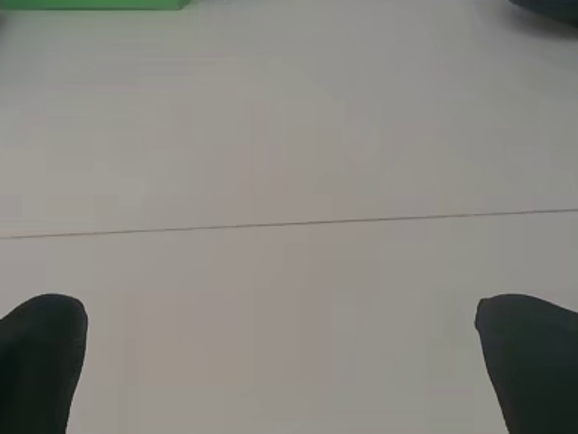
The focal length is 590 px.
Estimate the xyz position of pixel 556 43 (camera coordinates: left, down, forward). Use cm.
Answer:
(-18.2, -11.7, 42.8)

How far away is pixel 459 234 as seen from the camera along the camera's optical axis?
260 mm

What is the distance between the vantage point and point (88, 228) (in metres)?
0.267

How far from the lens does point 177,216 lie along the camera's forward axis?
27.5cm

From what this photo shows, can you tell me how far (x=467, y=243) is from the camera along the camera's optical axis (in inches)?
10.04

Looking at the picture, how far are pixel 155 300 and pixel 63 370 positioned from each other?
14.3 cm

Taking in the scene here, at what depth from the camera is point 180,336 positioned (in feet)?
0.690

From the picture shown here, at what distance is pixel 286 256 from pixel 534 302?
16.1 cm

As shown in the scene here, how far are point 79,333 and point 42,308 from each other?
1.1 cm

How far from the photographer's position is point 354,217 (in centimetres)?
27.3

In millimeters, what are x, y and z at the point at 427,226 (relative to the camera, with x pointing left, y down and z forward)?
(-60, 5, 265)

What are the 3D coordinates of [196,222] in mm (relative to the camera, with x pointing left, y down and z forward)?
(43, 3, 271)

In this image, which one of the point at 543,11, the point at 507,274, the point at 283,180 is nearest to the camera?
the point at 507,274

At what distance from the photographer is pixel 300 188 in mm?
294

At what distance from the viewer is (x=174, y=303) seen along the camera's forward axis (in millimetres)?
225

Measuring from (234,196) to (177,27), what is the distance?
0.898 ft

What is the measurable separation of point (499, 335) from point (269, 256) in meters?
0.160

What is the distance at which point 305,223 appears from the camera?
0.885ft

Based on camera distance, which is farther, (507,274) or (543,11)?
(543,11)

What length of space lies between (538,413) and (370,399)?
10.5 centimetres

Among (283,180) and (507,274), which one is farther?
(283,180)

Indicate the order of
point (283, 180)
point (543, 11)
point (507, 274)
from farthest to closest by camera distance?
point (543, 11)
point (283, 180)
point (507, 274)
